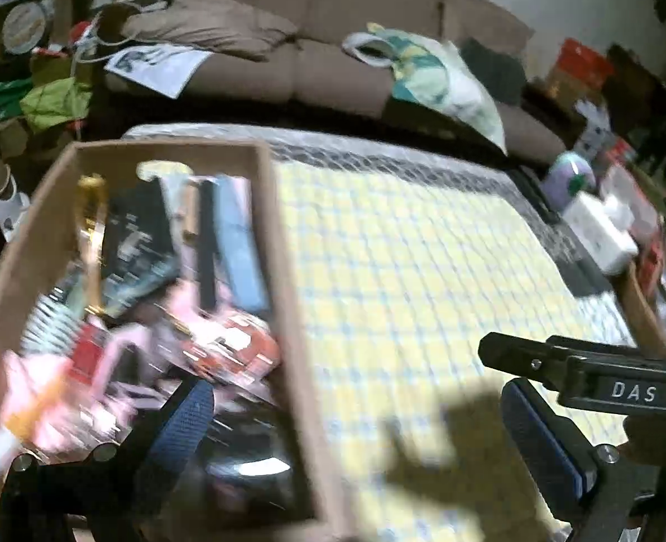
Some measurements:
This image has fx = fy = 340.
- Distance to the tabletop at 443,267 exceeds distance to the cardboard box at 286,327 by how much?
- ~0.220 m
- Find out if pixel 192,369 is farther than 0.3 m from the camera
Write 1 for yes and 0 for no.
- 0
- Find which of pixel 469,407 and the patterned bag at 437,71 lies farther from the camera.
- The patterned bag at 437,71
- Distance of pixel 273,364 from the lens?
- ~0.212 m
